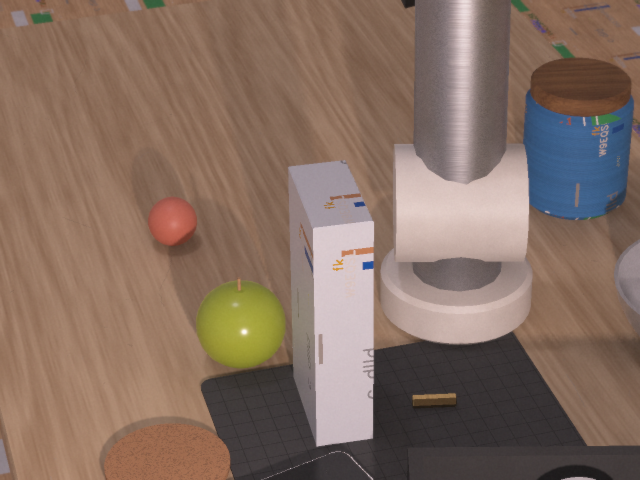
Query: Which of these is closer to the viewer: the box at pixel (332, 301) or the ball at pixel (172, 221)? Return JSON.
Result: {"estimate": "box"}
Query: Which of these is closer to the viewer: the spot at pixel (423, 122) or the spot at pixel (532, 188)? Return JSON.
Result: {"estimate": "spot at pixel (423, 122)"}
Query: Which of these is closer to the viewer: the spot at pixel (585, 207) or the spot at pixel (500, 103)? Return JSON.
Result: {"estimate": "spot at pixel (500, 103)"}
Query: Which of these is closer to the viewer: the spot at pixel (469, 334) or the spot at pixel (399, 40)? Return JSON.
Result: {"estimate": "spot at pixel (469, 334)"}
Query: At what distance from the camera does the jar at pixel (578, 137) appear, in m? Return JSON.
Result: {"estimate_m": 1.45}
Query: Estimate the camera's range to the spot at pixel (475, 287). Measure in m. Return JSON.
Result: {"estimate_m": 1.34}
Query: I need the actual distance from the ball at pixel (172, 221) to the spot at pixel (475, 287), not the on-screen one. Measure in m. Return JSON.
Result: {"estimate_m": 0.26}
